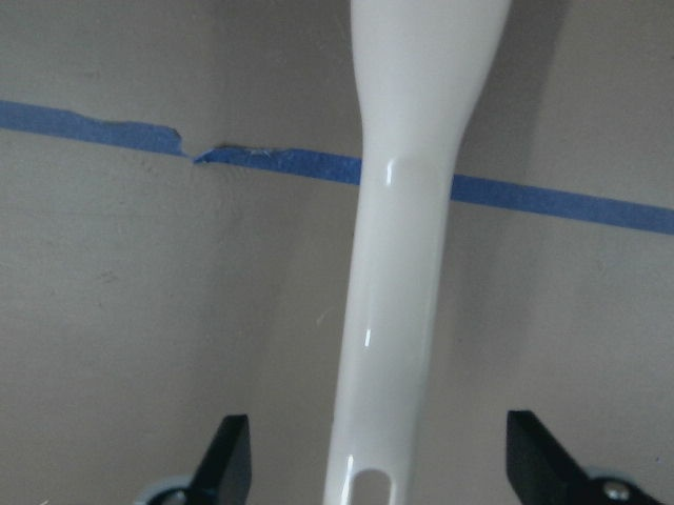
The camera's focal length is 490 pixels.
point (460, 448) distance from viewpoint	22.8 cm
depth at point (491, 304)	19.7 cm
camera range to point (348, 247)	18.9 cm
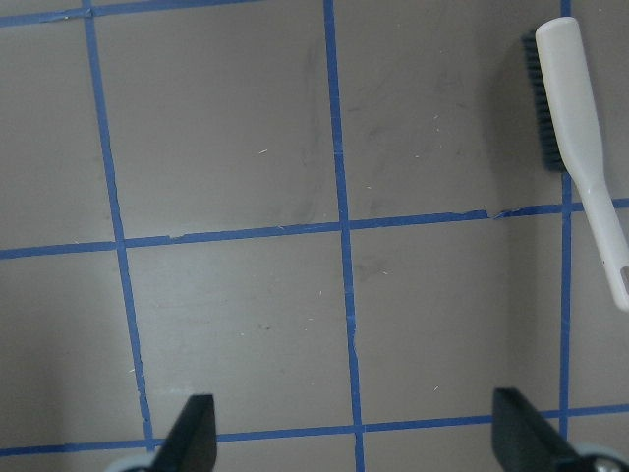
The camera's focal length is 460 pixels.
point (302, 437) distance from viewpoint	52.9 cm
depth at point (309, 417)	52.5 cm
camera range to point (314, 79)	45.9 cm
